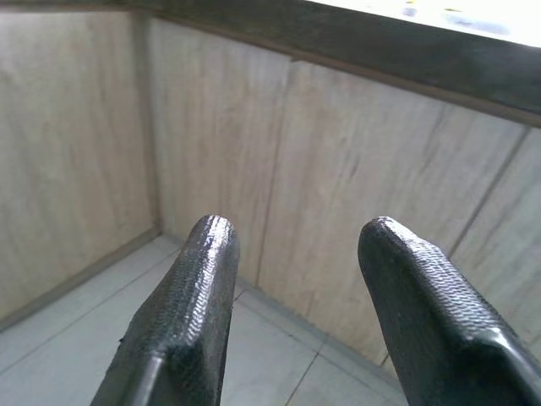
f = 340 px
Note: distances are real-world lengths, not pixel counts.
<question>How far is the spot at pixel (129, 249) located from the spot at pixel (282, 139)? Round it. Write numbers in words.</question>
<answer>twenty-six inches</answer>
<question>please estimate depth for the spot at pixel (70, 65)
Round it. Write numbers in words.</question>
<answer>twenty-eight inches</answer>
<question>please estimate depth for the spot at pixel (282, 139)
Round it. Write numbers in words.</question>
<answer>twenty-eight inches</answer>
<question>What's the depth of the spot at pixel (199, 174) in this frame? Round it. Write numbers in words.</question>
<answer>thirty-six inches</answer>
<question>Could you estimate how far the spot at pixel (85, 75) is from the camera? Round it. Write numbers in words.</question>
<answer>thirty inches</answer>
